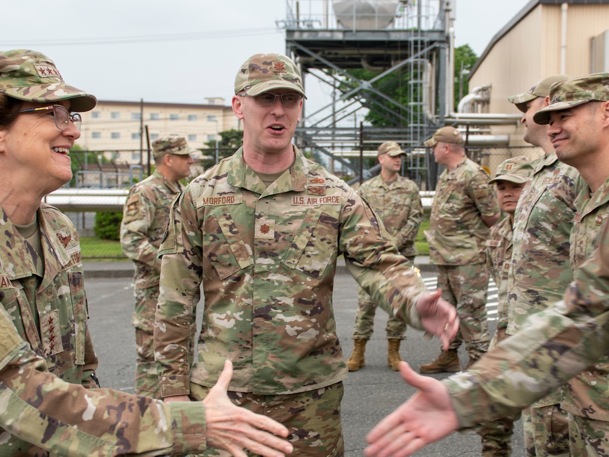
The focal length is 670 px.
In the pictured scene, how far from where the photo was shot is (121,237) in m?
6.12

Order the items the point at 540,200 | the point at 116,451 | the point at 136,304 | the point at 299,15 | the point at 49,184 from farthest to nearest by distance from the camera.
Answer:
the point at 299,15
the point at 136,304
the point at 540,200
the point at 49,184
the point at 116,451

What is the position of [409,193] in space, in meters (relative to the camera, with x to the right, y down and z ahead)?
(1.34, -0.45, 8.46)

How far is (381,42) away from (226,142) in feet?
28.4

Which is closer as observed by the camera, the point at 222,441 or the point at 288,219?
the point at 222,441

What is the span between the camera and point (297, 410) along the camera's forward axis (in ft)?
9.51

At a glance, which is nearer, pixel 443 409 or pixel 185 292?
pixel 443 409

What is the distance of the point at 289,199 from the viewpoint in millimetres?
3030

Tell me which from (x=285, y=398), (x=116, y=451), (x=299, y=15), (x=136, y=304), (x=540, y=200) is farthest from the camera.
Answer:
(x=299, y=15)

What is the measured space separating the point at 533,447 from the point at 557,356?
76.0 inches

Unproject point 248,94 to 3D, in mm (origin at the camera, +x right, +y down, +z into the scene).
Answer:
(-251, -602, 3015)

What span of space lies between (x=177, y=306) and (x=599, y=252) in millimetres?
1869

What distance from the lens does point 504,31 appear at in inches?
884

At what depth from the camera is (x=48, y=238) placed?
2303mm

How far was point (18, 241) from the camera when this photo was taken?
7.02 feet

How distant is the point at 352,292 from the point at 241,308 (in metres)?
8.16

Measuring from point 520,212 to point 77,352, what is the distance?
2580 mm

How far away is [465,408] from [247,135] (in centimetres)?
173

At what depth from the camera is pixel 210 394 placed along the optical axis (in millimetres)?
1915

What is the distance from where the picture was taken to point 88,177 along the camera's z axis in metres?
28.0

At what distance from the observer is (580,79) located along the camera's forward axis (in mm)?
3247

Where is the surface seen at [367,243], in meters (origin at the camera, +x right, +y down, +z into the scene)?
(0.28, 0.07, 2.96)

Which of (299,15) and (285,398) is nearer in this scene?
(285,398)
